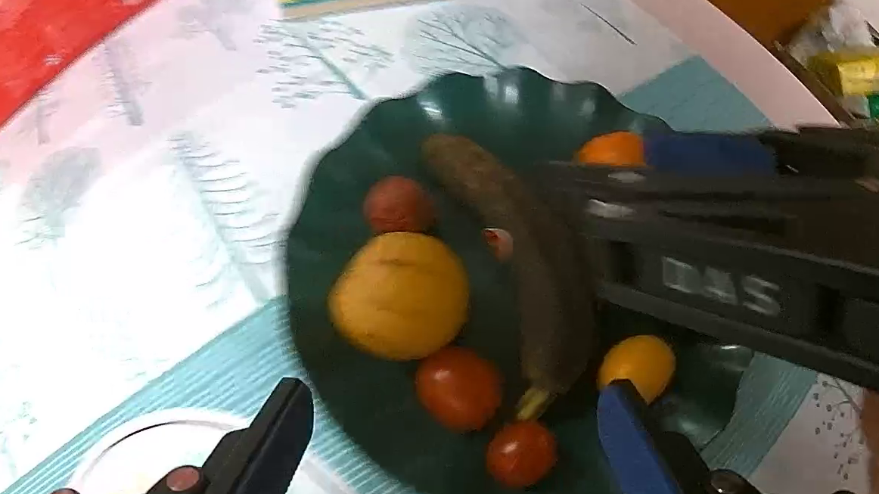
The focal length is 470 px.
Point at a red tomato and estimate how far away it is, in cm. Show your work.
Pixel: (458, 386)
Edges: (419, 364), (495, 411)
Apparent span = √((495 − 419)² + (411 − 364)²) = 89 px
Real span ≈ 3.6 cm
Distance = focal length × real span ÷ apparent span = 470 × 3.6 ÷ 89 = 19.0 cm
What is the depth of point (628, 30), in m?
0.327
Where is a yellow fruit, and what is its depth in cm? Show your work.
Pixel: (399, 301)
Edges: (366, 351), (441, 242)
Apparent span = √((441 − 366)² + (351 − 242)²) = 132 px
Real span ≈ 5.2 cm
Distance = focal length × real span ÷ apparent span = 470 × 5.2 ÷ 132 = 18.5 cm
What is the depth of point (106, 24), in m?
0.297
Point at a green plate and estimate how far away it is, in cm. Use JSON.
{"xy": [526, 116], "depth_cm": 25.8}
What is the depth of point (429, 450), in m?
0.179
